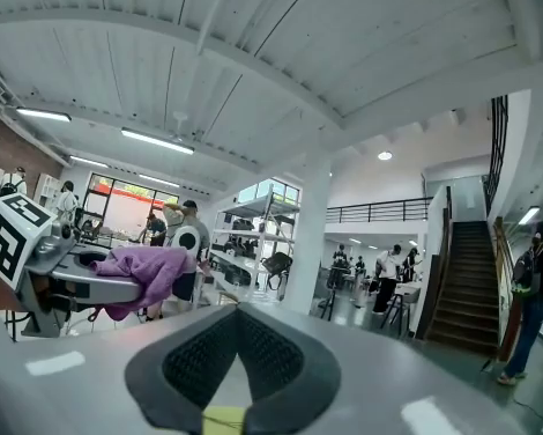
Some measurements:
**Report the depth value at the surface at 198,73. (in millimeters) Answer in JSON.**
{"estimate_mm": 1406}

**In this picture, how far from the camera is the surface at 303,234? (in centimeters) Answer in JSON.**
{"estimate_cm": 204.1}

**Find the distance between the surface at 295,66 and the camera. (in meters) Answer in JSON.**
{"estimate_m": 1.328}

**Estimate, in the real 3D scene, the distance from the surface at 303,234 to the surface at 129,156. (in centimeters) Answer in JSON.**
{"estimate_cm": 461.7}

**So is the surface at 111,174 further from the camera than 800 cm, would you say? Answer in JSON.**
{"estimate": false}

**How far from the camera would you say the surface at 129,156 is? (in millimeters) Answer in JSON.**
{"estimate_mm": 3494}

